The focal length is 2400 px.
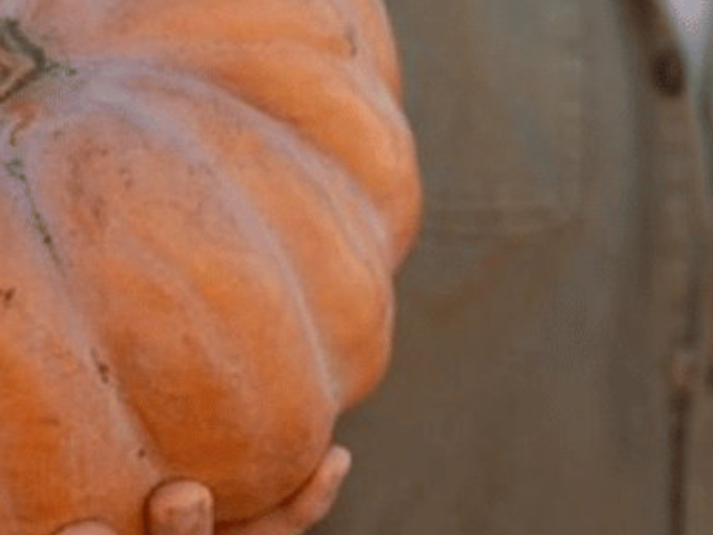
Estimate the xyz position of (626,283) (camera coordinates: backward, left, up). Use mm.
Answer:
(-2149, -242, -15)

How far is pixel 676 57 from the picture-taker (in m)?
2.15

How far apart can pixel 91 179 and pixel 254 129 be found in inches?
5.2

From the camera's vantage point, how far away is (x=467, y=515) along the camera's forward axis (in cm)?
210

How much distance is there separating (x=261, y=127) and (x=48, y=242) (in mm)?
182

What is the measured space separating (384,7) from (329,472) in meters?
0.50

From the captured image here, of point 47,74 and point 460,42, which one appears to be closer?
point 47,74

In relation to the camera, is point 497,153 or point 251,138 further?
point 497,153

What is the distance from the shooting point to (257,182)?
1.68m

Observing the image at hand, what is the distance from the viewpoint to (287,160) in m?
1.71

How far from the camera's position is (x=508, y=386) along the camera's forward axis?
2.11m

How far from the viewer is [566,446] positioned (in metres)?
2.10

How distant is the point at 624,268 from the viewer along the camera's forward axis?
7.06ft

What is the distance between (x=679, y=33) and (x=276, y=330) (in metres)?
0.70

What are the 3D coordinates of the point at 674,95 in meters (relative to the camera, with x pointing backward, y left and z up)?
(-2.15, -0.29, 0.16)

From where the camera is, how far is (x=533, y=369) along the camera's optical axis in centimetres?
211

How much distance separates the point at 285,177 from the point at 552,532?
540 mm

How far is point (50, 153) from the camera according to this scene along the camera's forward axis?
5.46 ft

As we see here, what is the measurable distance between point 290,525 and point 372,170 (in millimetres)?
265

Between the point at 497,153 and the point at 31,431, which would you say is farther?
the point at 497,153

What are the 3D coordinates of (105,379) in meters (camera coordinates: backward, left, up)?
(-1.62, 0.16, -0.07)
